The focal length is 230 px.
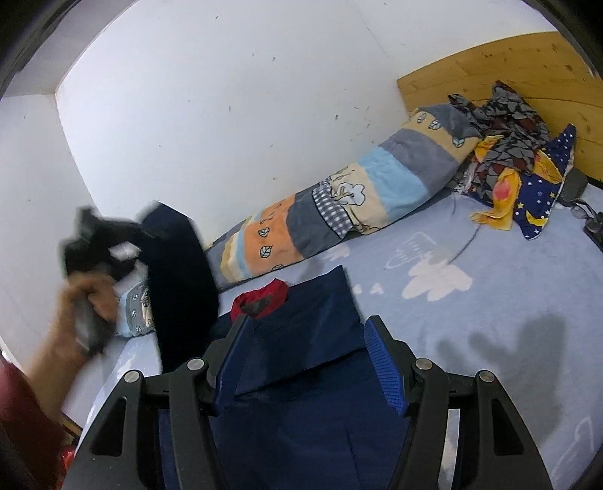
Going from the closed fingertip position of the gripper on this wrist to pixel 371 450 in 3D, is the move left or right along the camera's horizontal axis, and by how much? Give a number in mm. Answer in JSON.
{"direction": "right", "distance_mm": 71}

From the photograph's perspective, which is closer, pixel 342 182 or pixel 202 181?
pixel 342 182

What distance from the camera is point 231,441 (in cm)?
24.6

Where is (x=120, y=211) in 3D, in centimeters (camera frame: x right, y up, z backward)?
(-116.5, 28.7, -109.4)

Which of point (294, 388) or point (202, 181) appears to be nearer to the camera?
point (294, 388)

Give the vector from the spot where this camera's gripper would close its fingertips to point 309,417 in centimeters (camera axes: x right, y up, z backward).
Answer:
(0.4, -17.2, -12.1)

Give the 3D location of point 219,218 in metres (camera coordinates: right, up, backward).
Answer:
(-0.468, 0.207, -1.189)

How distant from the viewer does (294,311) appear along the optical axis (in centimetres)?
44.7

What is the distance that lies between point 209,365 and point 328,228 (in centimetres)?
57.6

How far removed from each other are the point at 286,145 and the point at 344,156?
29.9cm

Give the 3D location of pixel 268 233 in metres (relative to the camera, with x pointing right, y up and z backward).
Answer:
(-0.114, 0.072, -0.707)

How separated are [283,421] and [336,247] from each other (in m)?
0.482

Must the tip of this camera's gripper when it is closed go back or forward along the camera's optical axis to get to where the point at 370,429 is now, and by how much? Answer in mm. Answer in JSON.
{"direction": "forward", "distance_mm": 77}

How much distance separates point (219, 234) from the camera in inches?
48.31

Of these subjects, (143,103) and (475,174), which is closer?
(475,174)

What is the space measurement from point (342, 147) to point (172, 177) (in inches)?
35.91

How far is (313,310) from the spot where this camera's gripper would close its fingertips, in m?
0.304

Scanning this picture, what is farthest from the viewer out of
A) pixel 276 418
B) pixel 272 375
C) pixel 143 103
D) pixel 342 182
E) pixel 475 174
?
pixel 143 103

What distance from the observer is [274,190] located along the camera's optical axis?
1.147 meters

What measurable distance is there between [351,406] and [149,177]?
1.380m

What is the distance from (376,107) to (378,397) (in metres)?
1.214

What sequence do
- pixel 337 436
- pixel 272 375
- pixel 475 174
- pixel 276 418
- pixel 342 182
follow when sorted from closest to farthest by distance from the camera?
1. pixel 337 436
2. pixel 276 418
3. pixel 272 375
4. pixel 475 174
5. pixel 342 182

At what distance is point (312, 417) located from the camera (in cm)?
24.9

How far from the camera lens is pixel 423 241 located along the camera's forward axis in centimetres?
46.0

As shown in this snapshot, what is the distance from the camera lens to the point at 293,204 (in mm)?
725

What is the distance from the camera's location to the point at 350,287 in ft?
1.538

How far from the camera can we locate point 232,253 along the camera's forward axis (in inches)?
28.69
